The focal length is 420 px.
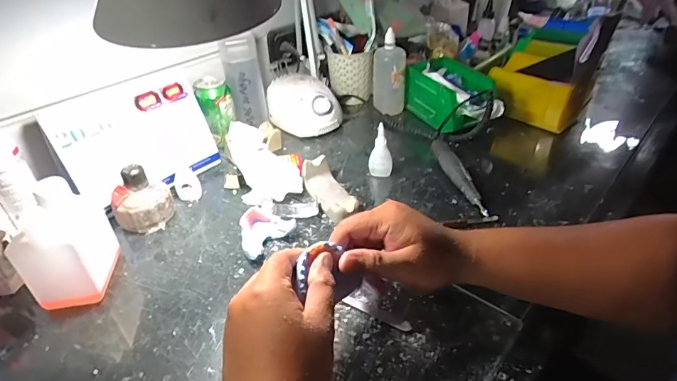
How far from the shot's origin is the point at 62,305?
47.3 centimetres

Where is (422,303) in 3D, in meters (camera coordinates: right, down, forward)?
(0.091, 0.124, 0.464)

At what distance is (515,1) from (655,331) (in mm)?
1033

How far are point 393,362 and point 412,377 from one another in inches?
0.87

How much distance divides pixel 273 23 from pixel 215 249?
18.72 inches

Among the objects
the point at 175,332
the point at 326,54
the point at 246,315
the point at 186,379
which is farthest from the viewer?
the point at 326,54

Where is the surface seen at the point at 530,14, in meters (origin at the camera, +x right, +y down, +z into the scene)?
(0.566, -0.520, 1.254)

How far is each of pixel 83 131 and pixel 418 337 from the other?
0.51 metres

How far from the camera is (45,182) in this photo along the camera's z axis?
46.1 cm

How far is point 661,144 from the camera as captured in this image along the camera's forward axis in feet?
2.32

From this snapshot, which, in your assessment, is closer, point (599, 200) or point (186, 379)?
point (186, 379)

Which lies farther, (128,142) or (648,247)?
(128,142)

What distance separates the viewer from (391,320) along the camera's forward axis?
44.7cm

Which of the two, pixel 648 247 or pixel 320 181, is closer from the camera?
pixel 648 247

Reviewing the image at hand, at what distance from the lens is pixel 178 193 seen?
0.64 meters

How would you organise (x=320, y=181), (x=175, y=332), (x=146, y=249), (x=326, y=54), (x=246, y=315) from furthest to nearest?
(x=326, y=54), (x=320, y=181), (x=146, y=249), (x=175, y=332), (x=246, y=315)

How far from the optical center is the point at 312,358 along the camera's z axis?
12.26 inches

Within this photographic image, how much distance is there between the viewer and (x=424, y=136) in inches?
29.39

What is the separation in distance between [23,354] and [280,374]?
0.32 metres

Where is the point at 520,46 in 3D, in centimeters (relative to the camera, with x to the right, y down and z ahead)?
(37.5, -29.6, 87.4)

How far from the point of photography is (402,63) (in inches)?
31.08

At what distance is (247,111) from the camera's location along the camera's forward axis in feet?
2.53

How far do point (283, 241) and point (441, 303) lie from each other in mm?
213
